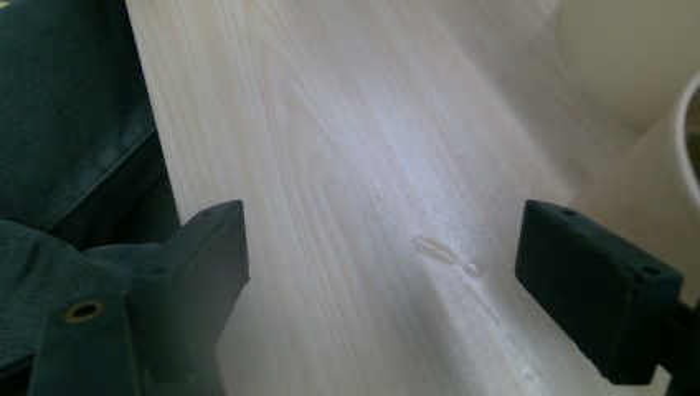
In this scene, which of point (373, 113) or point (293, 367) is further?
point (373, 113)

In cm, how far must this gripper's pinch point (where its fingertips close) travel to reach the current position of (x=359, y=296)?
5.7

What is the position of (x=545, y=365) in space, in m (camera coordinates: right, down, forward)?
(0.079, 0.068, 0.143)

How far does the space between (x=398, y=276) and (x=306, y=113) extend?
0.320 feet

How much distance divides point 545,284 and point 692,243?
0.036m

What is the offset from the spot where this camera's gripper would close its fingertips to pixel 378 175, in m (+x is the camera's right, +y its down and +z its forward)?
(0.006, -0.017, 0.064)

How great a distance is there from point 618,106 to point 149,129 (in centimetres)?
34.8

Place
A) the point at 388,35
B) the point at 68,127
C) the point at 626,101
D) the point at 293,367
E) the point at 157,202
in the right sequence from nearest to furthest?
the point at 293,367 → the point at 626,101 → the point at 388,35 → the point at 68,127 → the point at 157,202

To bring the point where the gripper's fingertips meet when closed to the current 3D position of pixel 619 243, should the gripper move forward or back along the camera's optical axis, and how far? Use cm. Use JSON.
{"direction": "back", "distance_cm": 3.9}

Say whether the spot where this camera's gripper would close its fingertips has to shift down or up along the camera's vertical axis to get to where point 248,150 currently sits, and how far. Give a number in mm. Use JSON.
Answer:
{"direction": "up", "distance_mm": 30}

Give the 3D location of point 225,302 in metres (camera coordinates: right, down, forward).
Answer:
(-0.029, 0.025, 0.085)

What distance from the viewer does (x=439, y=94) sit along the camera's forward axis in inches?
7.54

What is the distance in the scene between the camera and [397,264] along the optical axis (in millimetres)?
160

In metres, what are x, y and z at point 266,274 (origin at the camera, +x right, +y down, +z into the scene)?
(-0.037, 0.035, 0.162)

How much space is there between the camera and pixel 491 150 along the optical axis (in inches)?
7.03

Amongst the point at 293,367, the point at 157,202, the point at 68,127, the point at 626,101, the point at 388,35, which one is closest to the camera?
the point at 293,367

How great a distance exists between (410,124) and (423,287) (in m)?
0.083

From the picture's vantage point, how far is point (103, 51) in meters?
0.309

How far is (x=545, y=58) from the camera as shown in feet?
0.645

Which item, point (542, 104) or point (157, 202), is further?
point (157, 202)

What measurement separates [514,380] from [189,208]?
0.163 metres

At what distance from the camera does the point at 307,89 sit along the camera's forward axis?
7.75 inches

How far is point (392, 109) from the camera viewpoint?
19.0 centimetres

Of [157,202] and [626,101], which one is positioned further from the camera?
[157,202]

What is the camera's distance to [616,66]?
16.7cm

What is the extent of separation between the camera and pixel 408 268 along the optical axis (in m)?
0.160
